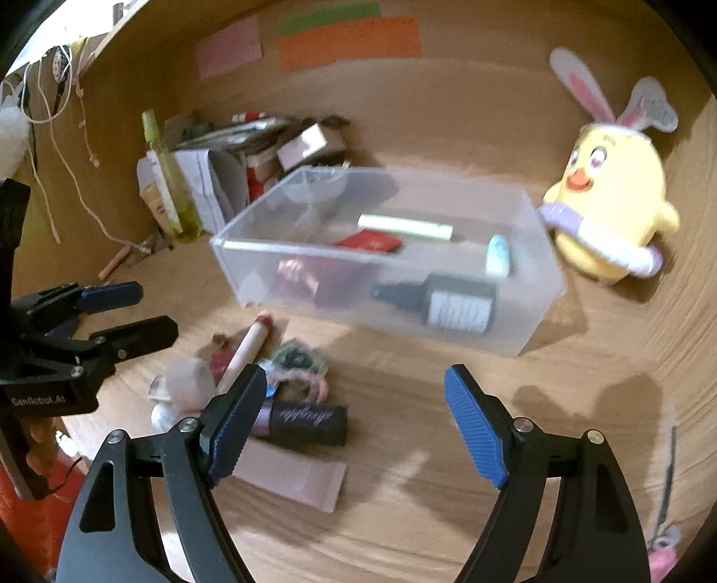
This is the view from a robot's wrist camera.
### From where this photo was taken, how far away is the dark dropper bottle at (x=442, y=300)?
It's about 6.8 inches away.

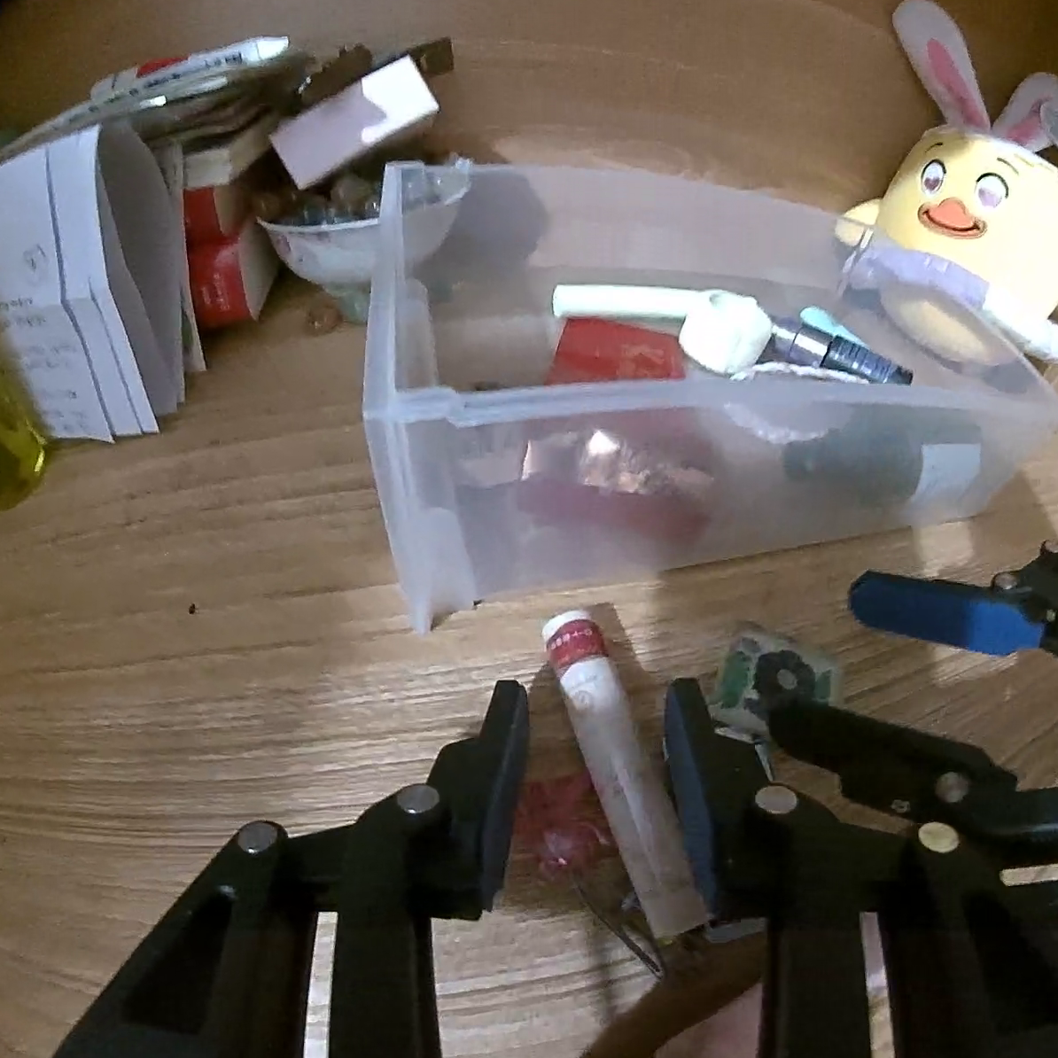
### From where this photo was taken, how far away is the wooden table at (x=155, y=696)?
It's about 4.5 inches away.

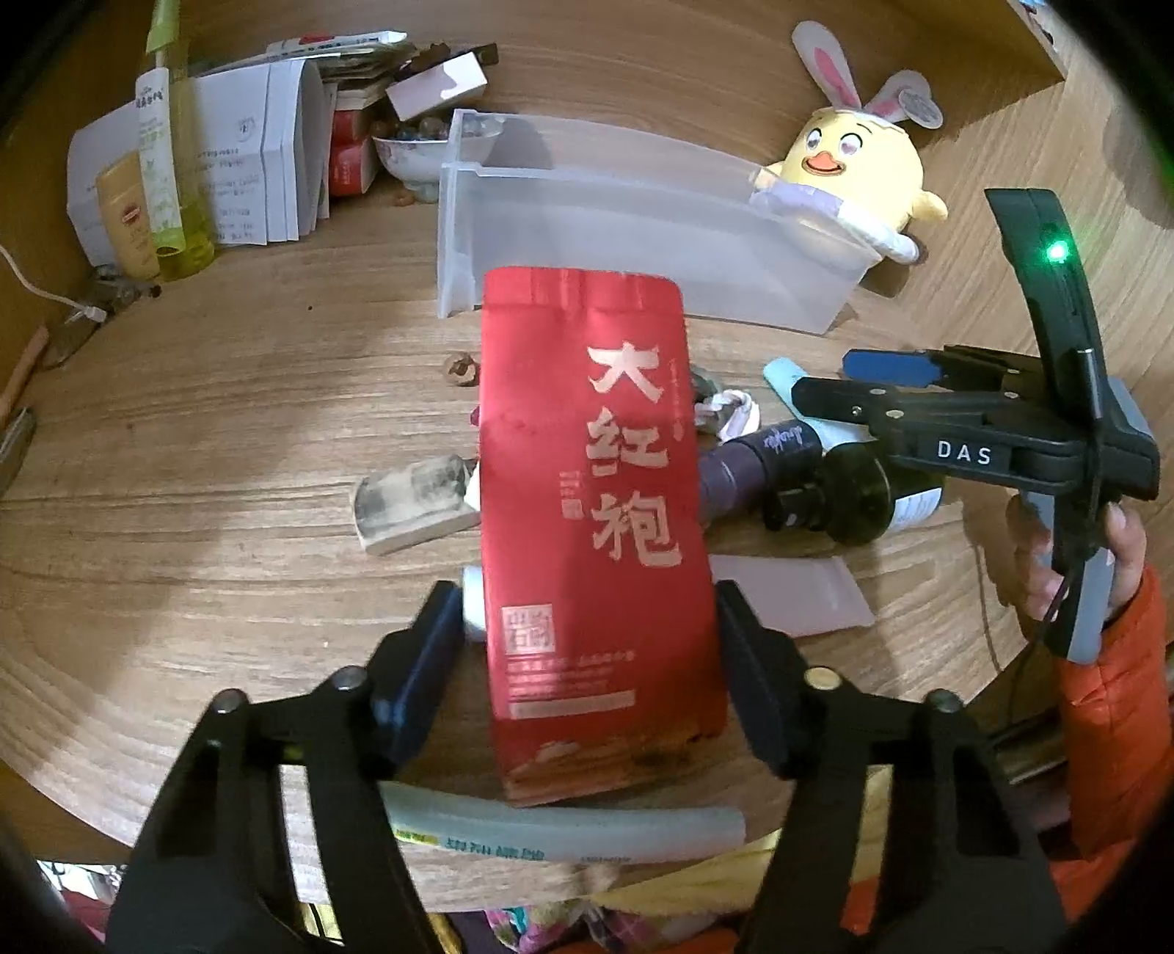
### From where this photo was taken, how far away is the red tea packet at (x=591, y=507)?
It's about 4.1 inches away.

